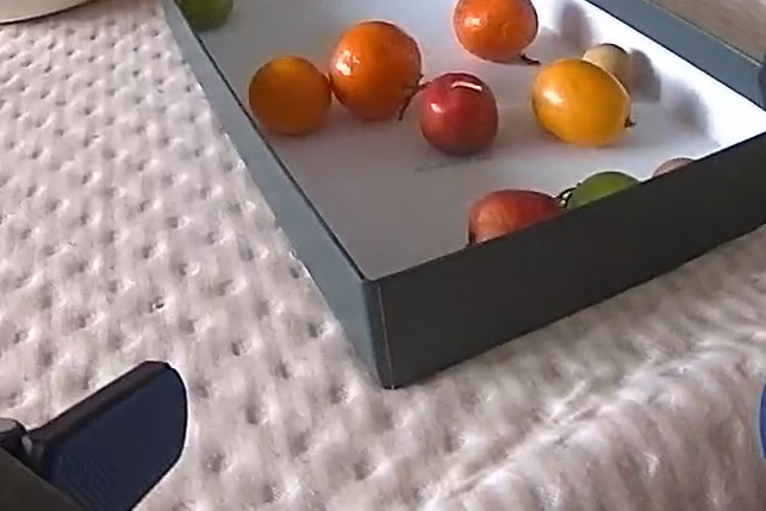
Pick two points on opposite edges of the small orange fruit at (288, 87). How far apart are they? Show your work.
Real size ~ 3.2 cm
Endpoints: (288, 56), (288, 136)
Apparent size = 136 - 56 = 80 px
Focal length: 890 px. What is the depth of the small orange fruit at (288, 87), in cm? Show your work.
Depth = focal length * real size / apparent size = 890 * 3.2 / 80 = 35.6 cm
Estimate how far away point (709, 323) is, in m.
0.26
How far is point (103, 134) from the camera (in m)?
0.38
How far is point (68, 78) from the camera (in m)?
0.43
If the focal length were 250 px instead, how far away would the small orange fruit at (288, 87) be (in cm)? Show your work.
Depth = focal length * real size / apparent size = 250 * 3.2 / 80 = 10.0 cm
